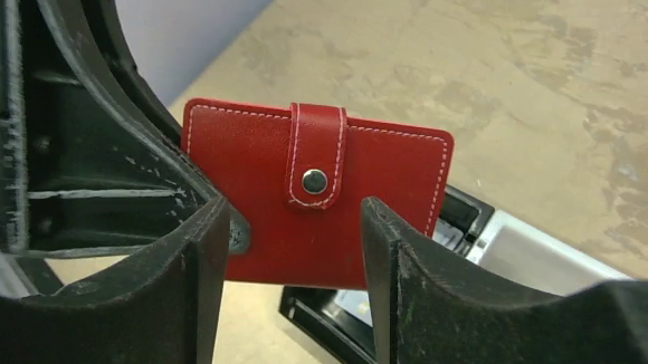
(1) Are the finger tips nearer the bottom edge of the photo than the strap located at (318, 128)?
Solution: Yes.
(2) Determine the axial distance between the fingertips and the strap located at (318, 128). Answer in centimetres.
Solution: Roughly 3.0 centimetres.
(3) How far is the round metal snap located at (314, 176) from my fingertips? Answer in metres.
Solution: Something like 0.021 metres.
